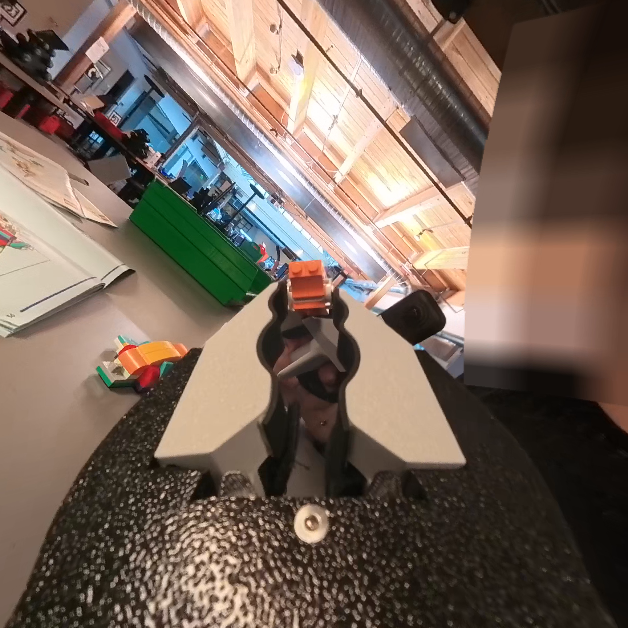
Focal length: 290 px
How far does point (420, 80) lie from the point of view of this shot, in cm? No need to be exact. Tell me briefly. The estimated depth of point (420, 80) from the camera is 218 cm.
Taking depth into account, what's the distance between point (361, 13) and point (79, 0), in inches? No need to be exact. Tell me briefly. The vector from point (361, 13) to point (79, 0) has a length of 225 in.
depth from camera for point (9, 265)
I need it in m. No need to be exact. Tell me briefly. From the lens, point (9, 265) is about 0.18 m away.
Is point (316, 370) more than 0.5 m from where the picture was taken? no
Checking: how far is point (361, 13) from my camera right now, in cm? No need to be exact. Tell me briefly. The range from the camera to point (361, 13) is 208 cm.
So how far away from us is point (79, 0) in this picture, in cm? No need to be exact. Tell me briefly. The estimated depth of point (79, 0) from the camera is 475 cm.
